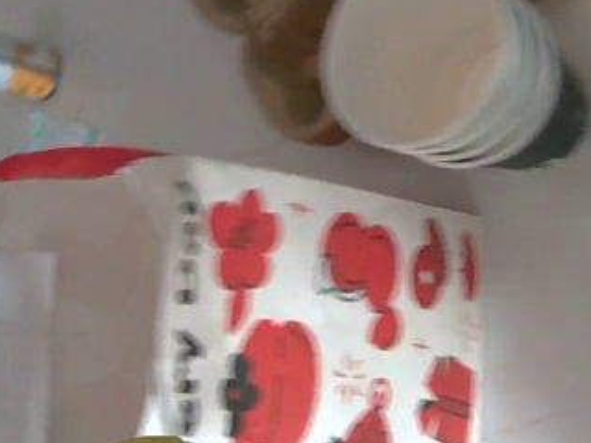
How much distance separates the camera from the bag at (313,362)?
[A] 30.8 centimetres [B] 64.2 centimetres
[A]
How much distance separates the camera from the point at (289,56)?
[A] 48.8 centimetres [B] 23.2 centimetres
[A]
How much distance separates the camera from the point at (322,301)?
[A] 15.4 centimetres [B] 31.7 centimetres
[B]
